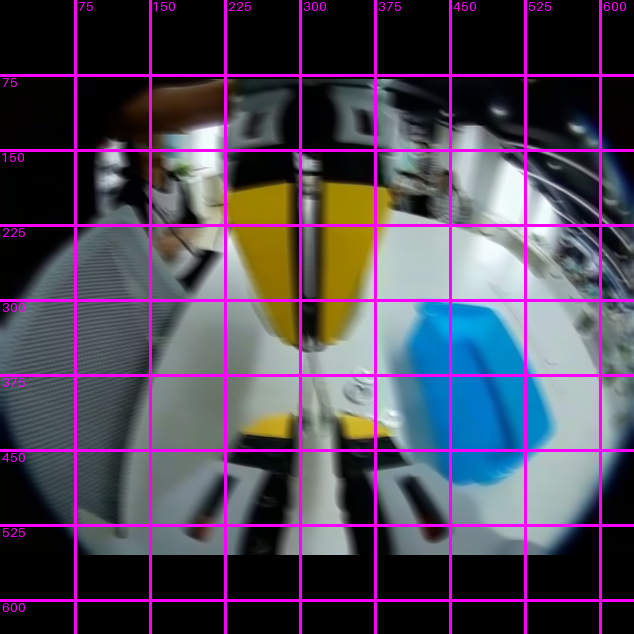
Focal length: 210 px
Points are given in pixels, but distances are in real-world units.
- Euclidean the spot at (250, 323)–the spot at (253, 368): 5.7 centimetres
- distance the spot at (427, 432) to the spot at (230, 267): 32.3 centimetres
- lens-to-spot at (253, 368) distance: 17.7 centimetres
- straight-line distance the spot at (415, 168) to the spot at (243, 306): 197.7 centimetres
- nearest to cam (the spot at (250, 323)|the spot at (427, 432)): the spot at (427, 432)
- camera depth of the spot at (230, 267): 29.2 centimetres
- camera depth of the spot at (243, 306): 23.3 centimetres
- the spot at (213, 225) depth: 242.8 centimetres
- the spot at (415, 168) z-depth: 133.8 centimetres
